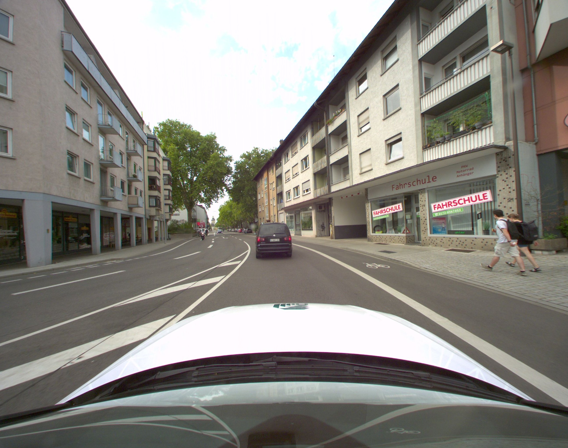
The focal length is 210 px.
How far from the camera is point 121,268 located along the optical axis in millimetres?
9293

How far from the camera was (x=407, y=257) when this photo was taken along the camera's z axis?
8528mm

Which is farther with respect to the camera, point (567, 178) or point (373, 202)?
point (373, 202)

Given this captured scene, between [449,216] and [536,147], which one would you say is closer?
[536,147]

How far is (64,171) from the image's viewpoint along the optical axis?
12600mm

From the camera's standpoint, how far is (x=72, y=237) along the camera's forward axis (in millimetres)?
18576

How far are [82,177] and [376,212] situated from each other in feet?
65.3

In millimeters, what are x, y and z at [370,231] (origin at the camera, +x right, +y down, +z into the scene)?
(5728, 597, 14681)

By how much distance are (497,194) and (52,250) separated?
21.1 metres

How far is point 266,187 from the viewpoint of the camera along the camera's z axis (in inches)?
1626

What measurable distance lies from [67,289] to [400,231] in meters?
14.8

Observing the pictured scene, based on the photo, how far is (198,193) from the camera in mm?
46914

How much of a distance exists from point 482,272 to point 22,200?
19.2 metres

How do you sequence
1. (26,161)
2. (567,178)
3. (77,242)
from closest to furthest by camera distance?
1. (567,178)
2. (26,161)
3. (77,242)

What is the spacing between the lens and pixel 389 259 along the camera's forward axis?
8.97 metres

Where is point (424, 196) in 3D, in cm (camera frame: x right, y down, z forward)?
(699, -134, 1090)

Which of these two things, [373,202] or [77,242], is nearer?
[373,202]

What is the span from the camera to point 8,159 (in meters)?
10.0

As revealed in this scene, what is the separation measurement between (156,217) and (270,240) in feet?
86.0

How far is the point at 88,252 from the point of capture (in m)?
19.5

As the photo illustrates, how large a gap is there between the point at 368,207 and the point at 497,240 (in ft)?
30.1

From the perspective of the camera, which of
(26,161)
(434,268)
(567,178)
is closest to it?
(434,268)

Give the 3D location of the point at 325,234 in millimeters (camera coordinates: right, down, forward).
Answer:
(4034, 1231, 22779)
